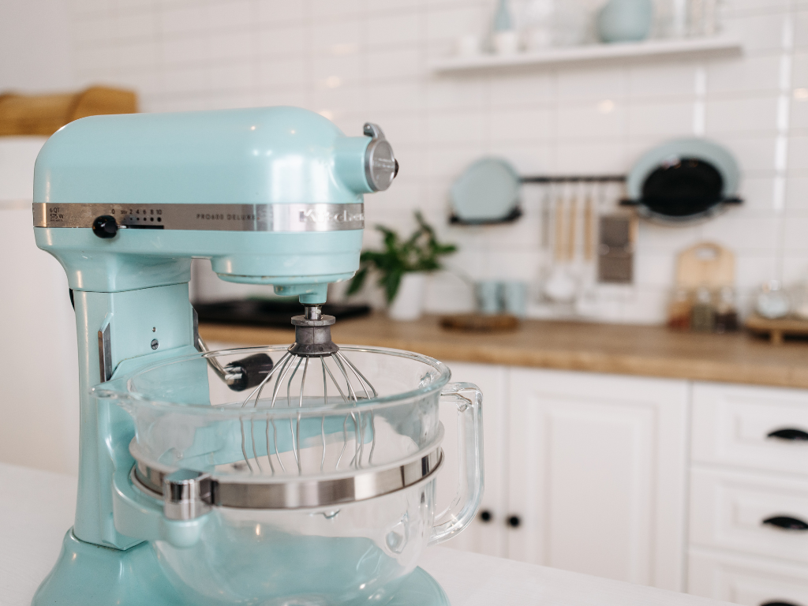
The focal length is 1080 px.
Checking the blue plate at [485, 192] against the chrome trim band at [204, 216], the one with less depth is the chrome trim band.
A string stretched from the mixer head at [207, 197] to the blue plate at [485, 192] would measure 1.20 m.
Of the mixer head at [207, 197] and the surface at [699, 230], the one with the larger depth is the surface at [699, 230].
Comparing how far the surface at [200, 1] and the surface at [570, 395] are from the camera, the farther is the surface at [200, 1].
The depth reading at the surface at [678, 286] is 2.13 m.
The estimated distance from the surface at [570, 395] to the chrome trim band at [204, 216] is 0.93 m.
